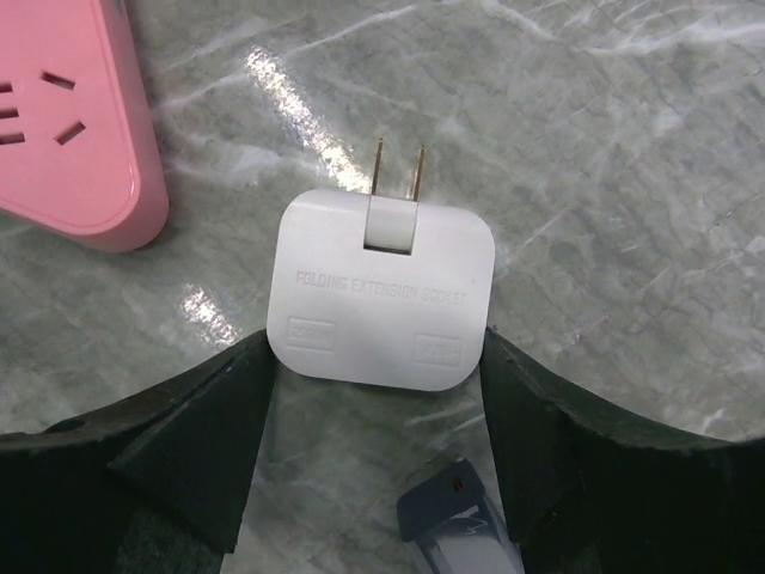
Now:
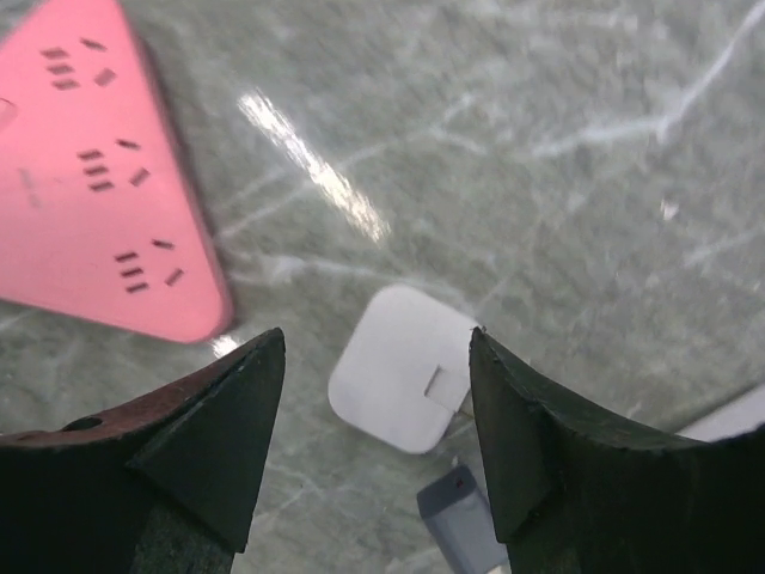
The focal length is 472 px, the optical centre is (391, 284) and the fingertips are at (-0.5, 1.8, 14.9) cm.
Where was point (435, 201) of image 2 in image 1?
[473, 96]
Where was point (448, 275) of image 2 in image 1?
[480, 201]
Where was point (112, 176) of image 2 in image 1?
out of view
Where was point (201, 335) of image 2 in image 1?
[99, 227]
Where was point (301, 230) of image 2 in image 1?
[281, 112]
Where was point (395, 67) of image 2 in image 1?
out of view
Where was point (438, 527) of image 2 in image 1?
[424, 550]
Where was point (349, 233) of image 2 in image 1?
[347, 125]
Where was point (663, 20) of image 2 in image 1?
out of view
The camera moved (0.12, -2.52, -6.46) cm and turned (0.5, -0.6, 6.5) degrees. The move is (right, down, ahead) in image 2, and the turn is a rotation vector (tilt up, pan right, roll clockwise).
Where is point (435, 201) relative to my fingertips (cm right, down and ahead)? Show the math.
In image 1: (473, 96)
Lens distortion: small
Corrected for the turn = (473, 96) rotated by (-0.5, 0.6, -6.5) degrees = (456, 92)
Shift in y = 92 - 201 = -109 px
Pixels from centre = 92 - 284 = -192 px
Depth = (focal length * move down - pixels from centre * move ahead) / shift = (472 * (-2.52) - (-192) * (-6.46)) / (-109) = (-1189.44 - 1240.32) / (-109) = -2429.76 / (-109) = 22.3 cm
Right of the camera = (x - centre x) * depth / focal length = (435 - 391) * 22.3 / 472 = 2.1 cm
Down from the camera = (y - centre y) * depth / focal length = (201 - 284) * 22.3 / 472 = -3.9 cm
Offset = (right, down, depth) - fingertips = (2.1, -3.9, 22.3) - (-0.5, 1.8, 14.9) = (2.6, -5.7, 7.4) cm
Between the fingers? no
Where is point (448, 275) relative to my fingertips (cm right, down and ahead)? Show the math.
In image 1: (480, 201)
Lens distortion: small
Corrected for the turn = (480, 201) rotated by (-0.5, 0.6, -6.5) degrees = (475, 195)
Shift in y = 195 - 275 = -80 px
Pixels from centre = 195 - 284 = -89 px
Depth = (focal length * move down - pixels from centre * move ahead) / shift = (472 * (-2.52) - (-89) * (-6.46)) / (-80) = (-1189.44 - 574.94) / (-80) = -1764.38 / (-80) = 22.1 cm
Right of the camera = (x - centre x) * depth / focal length = (448 - 391) * 22.1 / 472 = 2.7 cm
Down from the camera = (y - centre y) * depth / focal length = (275 - 284) * 22.1 / 472 = -0.4 cm
Offset = (right, down, depth) - fingertips = (2.7, -0.4, 22.1) - (-0.5, 1.8, 14.9) = (3.2, -2.2, 7.2) cm
Between the fingers? no
